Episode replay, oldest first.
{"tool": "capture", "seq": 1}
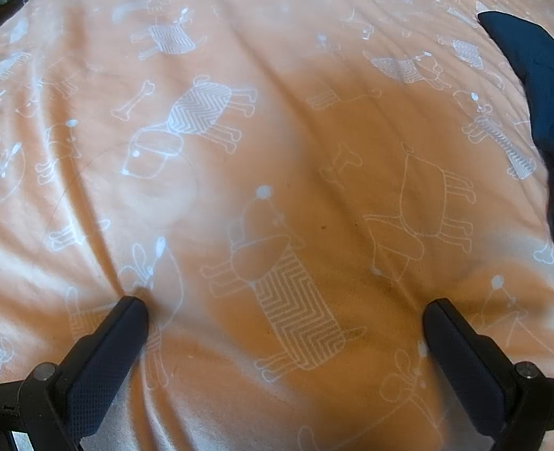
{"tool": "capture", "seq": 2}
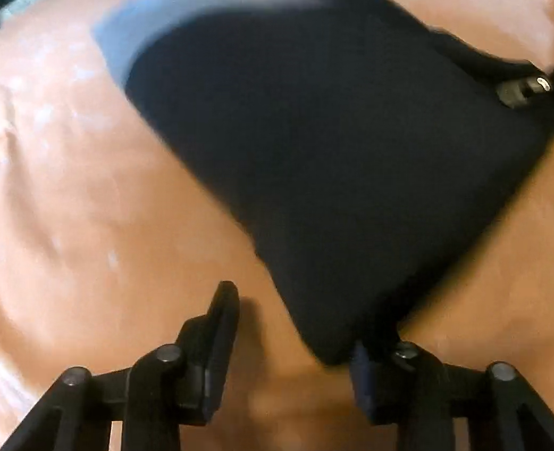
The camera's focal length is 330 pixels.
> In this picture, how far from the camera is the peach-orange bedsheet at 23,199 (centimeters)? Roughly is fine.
19 cm.
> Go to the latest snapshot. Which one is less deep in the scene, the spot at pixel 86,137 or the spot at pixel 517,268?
The spot at pixel 517,268.
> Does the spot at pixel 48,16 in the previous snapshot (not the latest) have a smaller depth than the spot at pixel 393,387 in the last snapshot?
Nope.
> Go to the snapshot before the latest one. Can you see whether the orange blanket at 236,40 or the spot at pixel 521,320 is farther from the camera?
The orange blanket at 236,40.
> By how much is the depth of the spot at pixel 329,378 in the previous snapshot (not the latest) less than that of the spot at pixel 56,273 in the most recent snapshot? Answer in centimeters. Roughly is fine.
8 cm.
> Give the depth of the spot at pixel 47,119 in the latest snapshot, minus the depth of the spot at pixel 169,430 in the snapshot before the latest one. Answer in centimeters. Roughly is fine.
16 cm.
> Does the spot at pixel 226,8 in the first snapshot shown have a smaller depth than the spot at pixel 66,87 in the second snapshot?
Yep.
